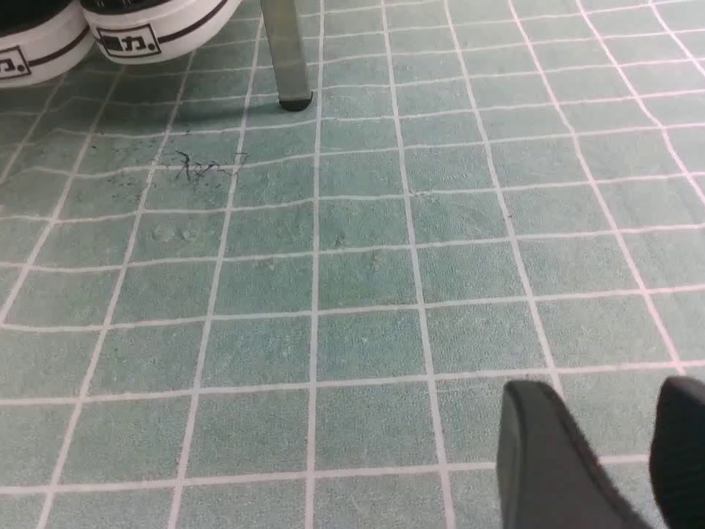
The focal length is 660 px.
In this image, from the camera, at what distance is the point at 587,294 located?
289 mm

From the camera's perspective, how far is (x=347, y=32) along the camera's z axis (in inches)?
19.53

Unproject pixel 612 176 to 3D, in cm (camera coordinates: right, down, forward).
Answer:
(13.3, -4.5, 34.5)

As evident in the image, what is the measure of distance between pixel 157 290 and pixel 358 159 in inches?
5.32

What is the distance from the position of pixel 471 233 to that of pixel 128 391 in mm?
172

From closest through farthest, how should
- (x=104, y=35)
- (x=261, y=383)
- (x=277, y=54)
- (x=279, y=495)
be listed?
(x=279, y=495), (x=261, y=383), (x=104, y=35), (x=277, y=54)

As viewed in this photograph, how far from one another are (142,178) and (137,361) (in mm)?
138

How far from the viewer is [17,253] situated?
343 millimetres

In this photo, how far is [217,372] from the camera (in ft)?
0.903

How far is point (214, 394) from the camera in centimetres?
26.7

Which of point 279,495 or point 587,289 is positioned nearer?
point 279,495

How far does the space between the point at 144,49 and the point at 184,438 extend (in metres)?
0.203

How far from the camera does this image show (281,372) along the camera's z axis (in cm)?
27.2

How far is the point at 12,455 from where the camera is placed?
0.833ft

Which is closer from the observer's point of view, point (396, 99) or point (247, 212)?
point (247, 212)

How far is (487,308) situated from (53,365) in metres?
0.189

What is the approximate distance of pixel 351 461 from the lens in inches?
9.46

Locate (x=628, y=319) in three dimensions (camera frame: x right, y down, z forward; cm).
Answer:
(11.3, 2.3, 27.7)

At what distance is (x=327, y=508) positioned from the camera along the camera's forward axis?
0.228 meters

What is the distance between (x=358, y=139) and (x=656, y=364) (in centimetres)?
20.6

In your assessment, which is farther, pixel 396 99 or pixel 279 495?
pixel 396 99

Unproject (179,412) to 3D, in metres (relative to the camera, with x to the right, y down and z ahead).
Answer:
(-0.069, 0.059, 0.262)

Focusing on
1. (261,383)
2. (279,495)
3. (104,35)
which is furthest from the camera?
(104,35)
